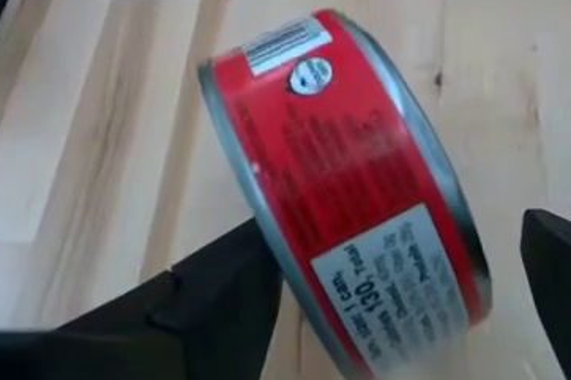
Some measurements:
Q: For a 1.6 centimeters opening, is the can narrow enough?
A: No.
Q: What is the real-world size of the can at its longest? Round it.
A: 7 centimeters.
